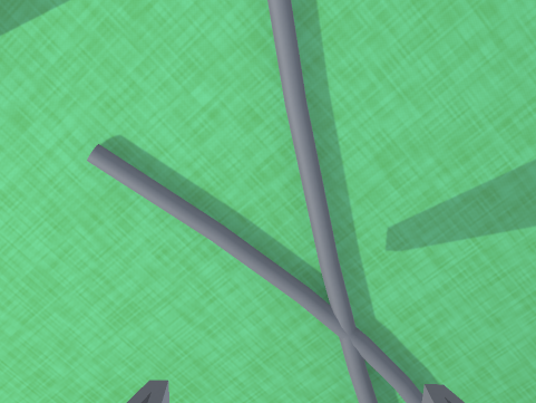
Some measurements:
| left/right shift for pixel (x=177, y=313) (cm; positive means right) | -3.8 |
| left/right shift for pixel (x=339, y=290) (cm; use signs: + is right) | 1.6 |
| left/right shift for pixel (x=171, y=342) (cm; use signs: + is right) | -4.1 |
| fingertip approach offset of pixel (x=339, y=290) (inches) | 1.6 |
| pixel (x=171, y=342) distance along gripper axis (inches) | 1.9 |
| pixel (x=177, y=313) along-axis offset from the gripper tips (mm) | 49 |
